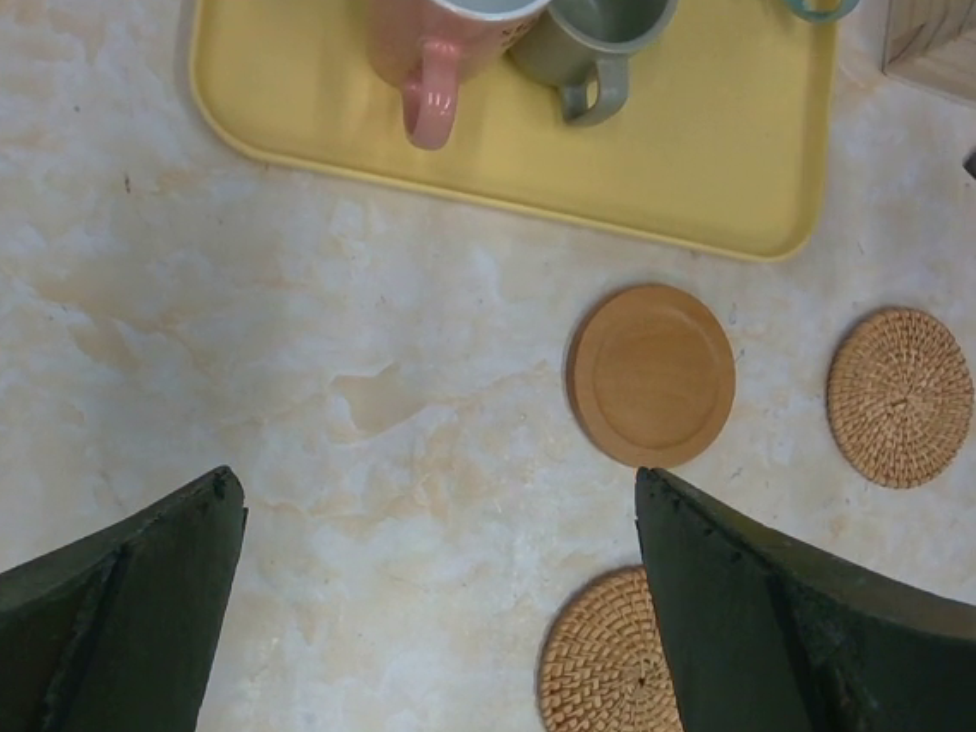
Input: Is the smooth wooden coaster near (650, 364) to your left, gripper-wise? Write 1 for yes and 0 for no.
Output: 0
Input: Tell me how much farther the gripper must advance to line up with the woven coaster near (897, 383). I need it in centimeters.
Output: About 16.2 cm.
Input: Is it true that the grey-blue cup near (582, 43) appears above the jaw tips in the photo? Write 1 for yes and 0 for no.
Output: 1.
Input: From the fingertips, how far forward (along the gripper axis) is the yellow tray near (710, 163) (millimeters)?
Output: About 228 mm.
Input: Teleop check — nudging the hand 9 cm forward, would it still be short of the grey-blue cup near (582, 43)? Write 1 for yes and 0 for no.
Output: 1
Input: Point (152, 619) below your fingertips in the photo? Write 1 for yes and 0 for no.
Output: 1.
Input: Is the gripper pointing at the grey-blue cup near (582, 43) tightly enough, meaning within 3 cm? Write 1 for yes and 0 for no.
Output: 0
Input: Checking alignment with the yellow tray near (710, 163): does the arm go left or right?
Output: Right.
